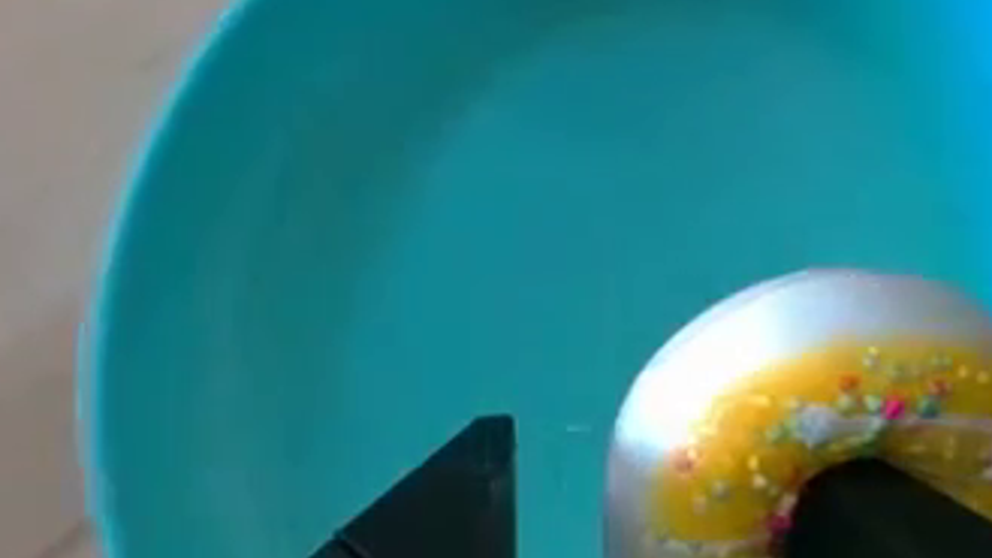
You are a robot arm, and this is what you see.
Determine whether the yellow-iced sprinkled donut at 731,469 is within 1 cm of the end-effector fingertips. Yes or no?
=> no
